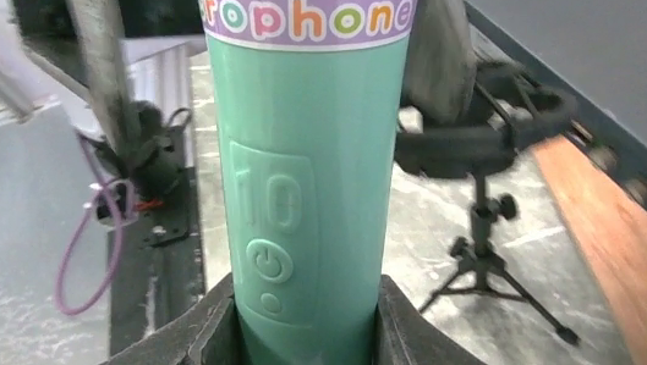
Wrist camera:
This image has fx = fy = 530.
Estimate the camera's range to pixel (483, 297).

Roughly 20.9 inches.

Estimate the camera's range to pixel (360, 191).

Roughly 3.7 inches.

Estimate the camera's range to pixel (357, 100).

Roughly 3.4 inches.

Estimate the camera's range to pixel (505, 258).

Roughly 21.7 inches.

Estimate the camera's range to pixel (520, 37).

Roughly 11.6 inches.

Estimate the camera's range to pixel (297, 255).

Roughly 3.9 inches.

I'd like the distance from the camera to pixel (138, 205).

About 28.2 inches.

